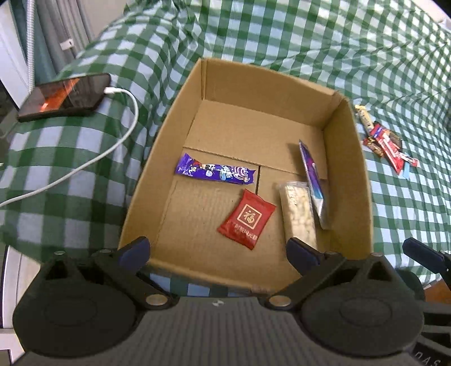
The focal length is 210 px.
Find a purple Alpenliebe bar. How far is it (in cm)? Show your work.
Pixel: (188, 167)
Opposite edges: (178, 162), (253, 180)
Apparent size = sqrt((253 - 178)^2 + (180 - 162)^2) = 77 px
Physical size: about 11.7 cm
Depth = focal length * physical size / apparent size = 210 * 11.7 / 77 = 31.9 cm
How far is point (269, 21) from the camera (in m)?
0.43
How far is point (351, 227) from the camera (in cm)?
24.7
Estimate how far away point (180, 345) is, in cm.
4.0
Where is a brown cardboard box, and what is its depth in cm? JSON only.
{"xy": [232, 113], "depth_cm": 39.5}
